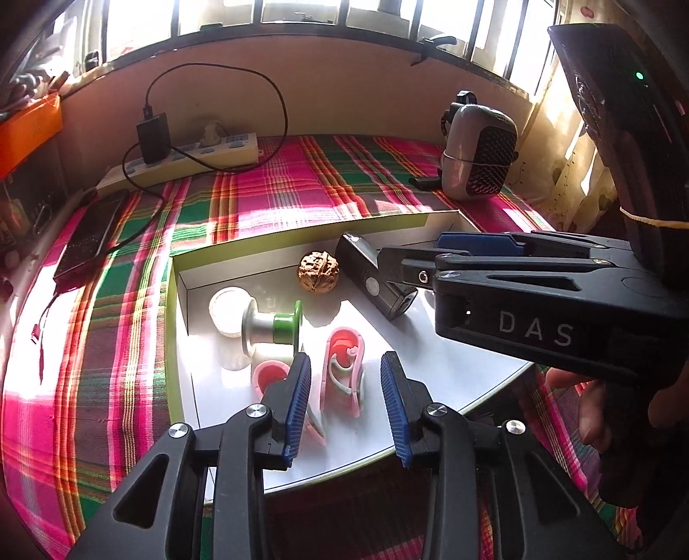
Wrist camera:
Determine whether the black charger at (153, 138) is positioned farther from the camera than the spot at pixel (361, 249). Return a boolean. True
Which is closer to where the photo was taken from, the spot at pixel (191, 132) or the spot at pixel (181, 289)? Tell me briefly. That would be the spot at pixel (181, 289).
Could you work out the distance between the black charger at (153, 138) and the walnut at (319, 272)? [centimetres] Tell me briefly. About 32.1 cm, straight-line.
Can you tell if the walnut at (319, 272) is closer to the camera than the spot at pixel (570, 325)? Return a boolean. False
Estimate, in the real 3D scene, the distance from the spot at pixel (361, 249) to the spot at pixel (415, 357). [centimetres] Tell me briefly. Roughly 8.0 cm in a straight line.
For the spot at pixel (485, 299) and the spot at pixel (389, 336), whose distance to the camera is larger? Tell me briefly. The spot at pixel (389, 336), it's more distant.
